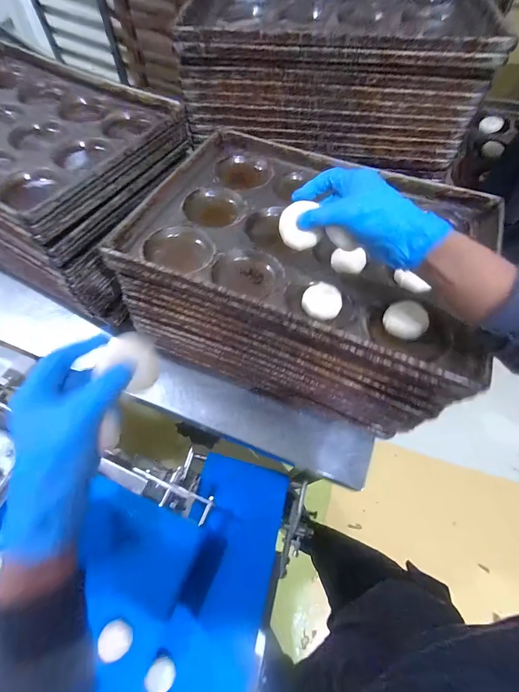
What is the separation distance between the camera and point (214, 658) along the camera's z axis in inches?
22.84

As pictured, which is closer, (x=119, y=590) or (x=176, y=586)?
(x=119, y=590)

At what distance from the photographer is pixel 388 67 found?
525 mm

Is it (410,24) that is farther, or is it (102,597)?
(410,24)

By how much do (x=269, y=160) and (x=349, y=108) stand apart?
16.3 centimetres

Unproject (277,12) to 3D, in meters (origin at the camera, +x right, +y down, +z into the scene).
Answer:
(0.033, -0.649, 0.637)

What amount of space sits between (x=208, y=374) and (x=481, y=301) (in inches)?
18.57

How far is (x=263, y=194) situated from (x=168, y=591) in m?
0.77

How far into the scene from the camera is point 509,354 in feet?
0.99

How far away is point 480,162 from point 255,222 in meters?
0.81

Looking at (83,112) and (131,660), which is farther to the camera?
(83,112)

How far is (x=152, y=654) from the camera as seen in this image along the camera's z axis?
0.53 metres

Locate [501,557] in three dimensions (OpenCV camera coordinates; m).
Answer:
(0.901, 0.789, 1.158)

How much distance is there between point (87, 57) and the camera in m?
1.93

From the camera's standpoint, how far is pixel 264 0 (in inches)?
26.82

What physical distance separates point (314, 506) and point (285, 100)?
124.8 centimetres

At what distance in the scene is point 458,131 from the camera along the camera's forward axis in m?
0.58

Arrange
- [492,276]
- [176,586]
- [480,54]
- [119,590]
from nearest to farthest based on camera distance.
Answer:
[492,276] → [480,54] → [119,590] → [176,586]

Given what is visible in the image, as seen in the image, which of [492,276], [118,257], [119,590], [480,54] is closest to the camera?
[492,276]

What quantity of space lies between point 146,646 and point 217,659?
151 millimetres

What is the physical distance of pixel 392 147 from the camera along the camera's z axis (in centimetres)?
62.6

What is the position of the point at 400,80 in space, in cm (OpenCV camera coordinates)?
(23.1, -43.6, 53.9)

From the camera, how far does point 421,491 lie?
1.34 metres
